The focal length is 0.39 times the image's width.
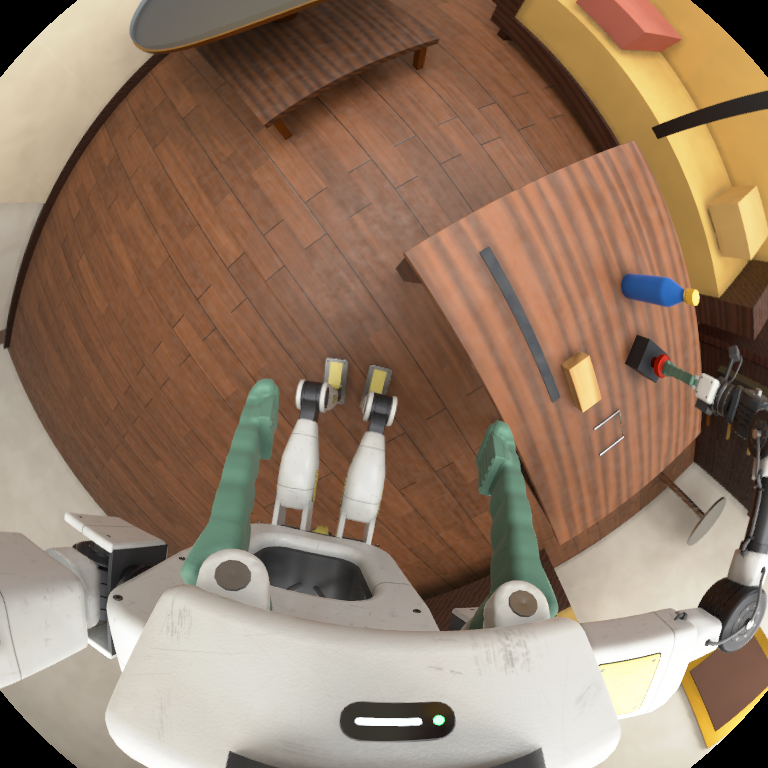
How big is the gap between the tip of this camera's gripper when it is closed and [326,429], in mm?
1372

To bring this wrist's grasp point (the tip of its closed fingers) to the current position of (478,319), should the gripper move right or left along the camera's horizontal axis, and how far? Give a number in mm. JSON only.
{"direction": "right", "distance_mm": 179}

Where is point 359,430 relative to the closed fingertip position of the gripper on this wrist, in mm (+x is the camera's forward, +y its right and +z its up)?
(1322, -124, -213)

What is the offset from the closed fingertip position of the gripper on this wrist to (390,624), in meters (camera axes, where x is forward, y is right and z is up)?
(0.113, 0.009, -0.280)

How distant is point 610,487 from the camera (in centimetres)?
68.8

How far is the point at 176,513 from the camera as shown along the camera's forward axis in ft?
5.929

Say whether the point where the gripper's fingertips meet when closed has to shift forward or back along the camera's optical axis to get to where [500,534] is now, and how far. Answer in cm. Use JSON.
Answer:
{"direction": "back", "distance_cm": 7.3}

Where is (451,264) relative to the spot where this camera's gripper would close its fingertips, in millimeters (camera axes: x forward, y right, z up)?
(321, 123, 240)

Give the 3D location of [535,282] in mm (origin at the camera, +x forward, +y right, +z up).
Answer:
(501, 294, 197)

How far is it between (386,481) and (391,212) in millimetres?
1377

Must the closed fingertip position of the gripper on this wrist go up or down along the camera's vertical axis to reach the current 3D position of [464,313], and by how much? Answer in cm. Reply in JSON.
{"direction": "up", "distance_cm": 15.5}

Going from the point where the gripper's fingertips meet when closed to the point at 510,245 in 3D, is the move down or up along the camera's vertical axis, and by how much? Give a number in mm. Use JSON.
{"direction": "up", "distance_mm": 284}

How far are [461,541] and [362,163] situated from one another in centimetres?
228.4

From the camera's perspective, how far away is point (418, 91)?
89.9cm

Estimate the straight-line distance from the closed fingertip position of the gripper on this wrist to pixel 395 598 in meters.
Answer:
0.353

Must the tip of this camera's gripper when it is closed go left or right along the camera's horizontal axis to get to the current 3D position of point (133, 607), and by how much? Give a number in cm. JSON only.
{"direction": "left", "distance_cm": 25.7}

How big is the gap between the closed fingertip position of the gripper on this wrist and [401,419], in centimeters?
131.0

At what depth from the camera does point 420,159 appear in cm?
104.0

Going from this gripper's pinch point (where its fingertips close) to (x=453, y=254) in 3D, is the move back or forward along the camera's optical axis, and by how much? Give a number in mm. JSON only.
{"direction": "forward", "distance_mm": 314}

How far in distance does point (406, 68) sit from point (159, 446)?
265.1 centimetres
